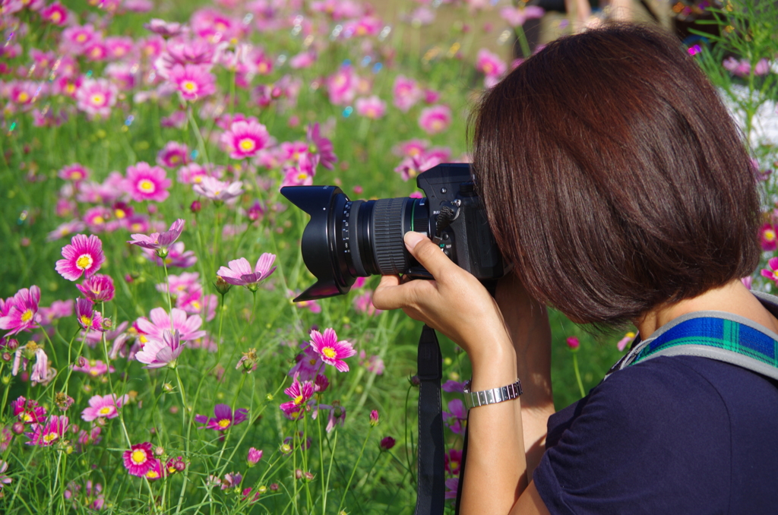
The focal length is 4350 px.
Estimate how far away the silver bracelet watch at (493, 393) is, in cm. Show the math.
Endpoints: (464, 396), (520, 382)
True size ≈ 5.0 cm
Size in pixels = √((520 - 464)² + (396 - 382)²) = 58 px
Depth = focal length · true size / size in pixels = 4350 · 5.0 / 58 = 375.0 cm
